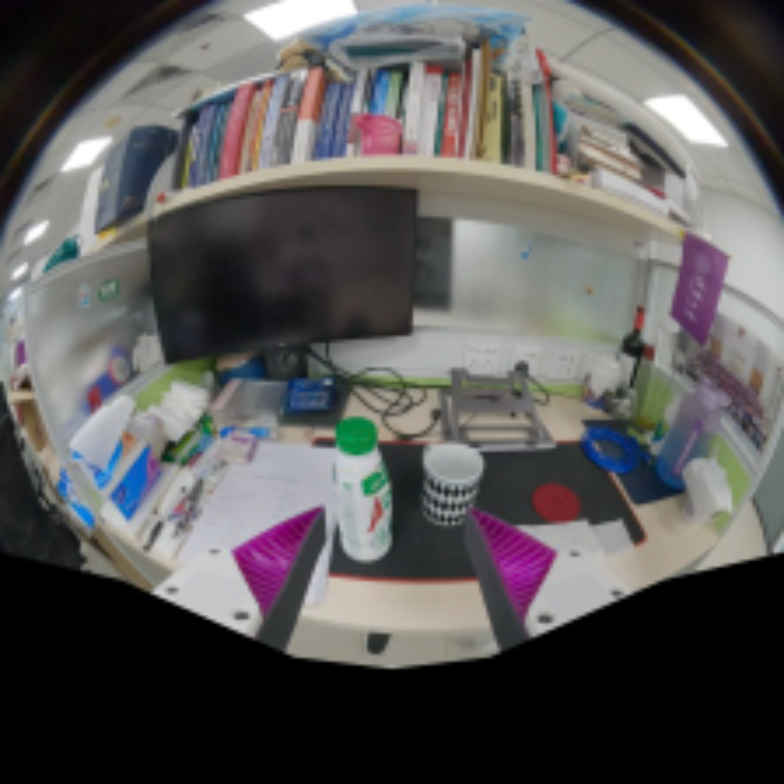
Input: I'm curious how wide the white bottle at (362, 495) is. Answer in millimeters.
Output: 57
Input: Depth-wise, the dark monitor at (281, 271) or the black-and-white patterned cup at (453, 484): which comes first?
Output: black-and-white patterned cup
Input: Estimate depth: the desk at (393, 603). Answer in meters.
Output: 0.301
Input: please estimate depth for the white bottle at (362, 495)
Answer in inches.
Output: 11.4
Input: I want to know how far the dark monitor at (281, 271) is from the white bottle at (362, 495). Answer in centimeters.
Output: 45.8
